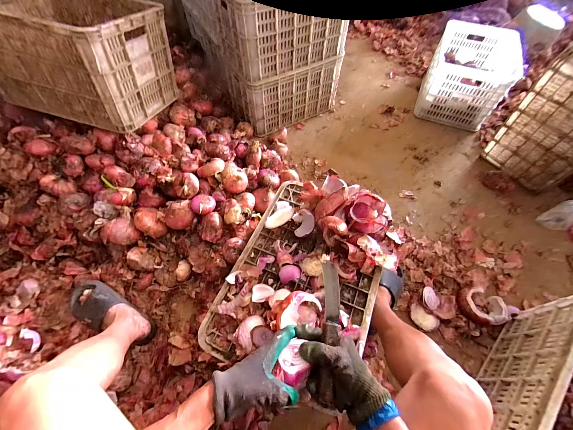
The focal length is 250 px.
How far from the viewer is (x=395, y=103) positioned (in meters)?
1.446

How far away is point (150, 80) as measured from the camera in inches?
35.14

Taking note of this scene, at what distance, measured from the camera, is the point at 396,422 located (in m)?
0.352

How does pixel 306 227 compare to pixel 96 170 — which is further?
pixel 96 170

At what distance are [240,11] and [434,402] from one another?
3.829 ft

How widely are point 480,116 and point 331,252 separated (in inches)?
49.99

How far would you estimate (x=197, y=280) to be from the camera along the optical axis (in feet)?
2.880

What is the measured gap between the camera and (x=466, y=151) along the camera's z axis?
4.186 feet

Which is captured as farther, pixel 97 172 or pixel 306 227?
pixel 97 172

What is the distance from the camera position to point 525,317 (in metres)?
0.781

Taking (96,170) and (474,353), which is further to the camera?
(96,170)

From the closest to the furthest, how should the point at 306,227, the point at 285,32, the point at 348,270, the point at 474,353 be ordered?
the point at 348,270 < the point at 306,227 < the point at 474,353 < the point at 285,32

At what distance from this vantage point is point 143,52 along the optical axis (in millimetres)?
828

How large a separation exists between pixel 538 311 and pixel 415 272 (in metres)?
0.329

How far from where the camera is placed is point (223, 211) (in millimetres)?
892

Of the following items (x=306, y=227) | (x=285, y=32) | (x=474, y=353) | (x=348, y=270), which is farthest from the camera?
(x=285, y=32)

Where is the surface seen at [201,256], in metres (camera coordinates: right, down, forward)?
(-0.289, 0.142, 0.857)

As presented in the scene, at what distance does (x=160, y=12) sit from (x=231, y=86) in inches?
18.63

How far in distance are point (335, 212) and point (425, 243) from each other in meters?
0.537

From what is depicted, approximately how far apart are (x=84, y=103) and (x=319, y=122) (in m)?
1.016

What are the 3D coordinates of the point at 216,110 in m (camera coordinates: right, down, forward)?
(-0.367, -0.548, 1.327)

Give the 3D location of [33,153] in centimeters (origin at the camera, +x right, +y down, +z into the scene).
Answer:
(-87.9, -21.4, 88.0)

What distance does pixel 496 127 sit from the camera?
52.36 inches
